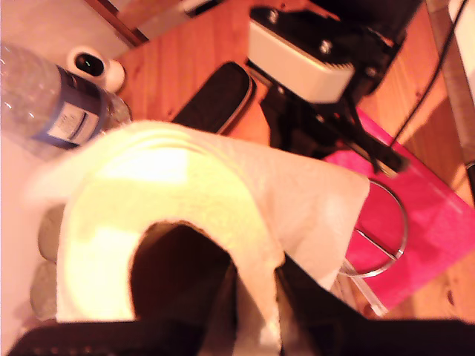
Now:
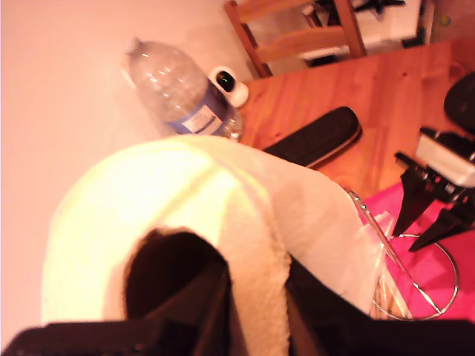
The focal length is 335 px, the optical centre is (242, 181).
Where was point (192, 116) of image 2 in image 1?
[55, 120]
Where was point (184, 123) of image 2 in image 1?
[49, 132]
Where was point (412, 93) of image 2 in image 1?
hidden
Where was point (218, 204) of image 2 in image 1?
moved
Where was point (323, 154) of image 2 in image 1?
[222, 124]
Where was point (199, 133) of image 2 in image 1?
[75, 139]
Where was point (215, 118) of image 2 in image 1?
[87, 114]
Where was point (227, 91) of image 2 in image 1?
[96, 76]
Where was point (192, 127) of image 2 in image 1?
[62, 134]
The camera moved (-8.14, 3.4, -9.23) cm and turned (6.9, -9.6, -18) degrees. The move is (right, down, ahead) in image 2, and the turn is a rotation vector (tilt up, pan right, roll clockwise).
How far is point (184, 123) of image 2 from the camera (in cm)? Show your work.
Same point in image 1: (49, 132)
Lens distortion: small
Corrected for the turn = (49, 132) rotated by (-6.9, 9.6, 18) degrees = (136, 130)
Parallax in x = 136 - 184 = -48 px
Pixels from centre = 136 - 242 = -106 px
Depth = (focal length * move right - pixels from centre * move ahead) / parallax = (335 * (-8.14) - (-106) * (-9.23)) / (-48) = (-2726.9 - 978.38) / (-48) = -3705.28 / (-48) = 77.2 cm
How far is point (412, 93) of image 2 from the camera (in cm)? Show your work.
Same point in image 1: hidden, so can't triangulate
Depth ≈ 67.5 cm
